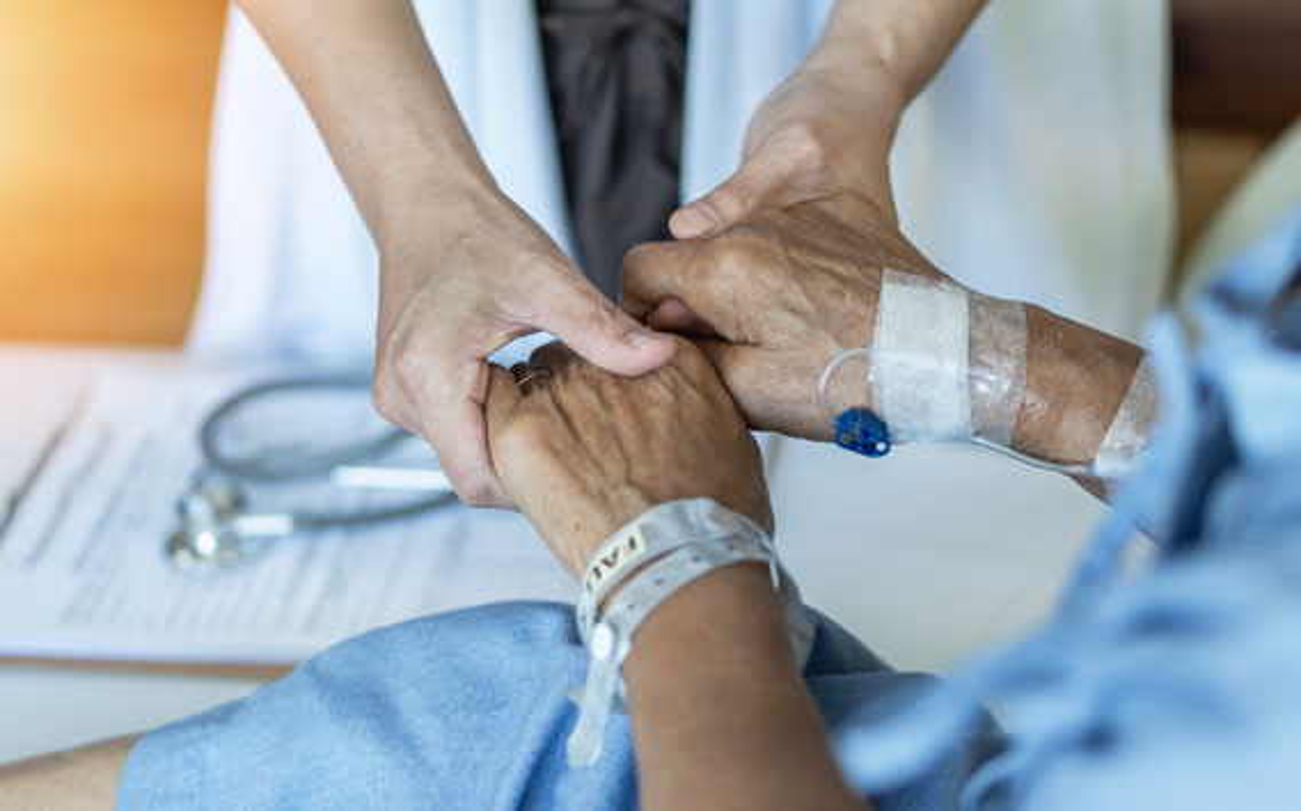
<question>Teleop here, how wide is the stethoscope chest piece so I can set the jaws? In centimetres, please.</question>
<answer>4.9</answer>
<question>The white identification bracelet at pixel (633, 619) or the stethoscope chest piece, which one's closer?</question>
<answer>white identification bracelet</answer>
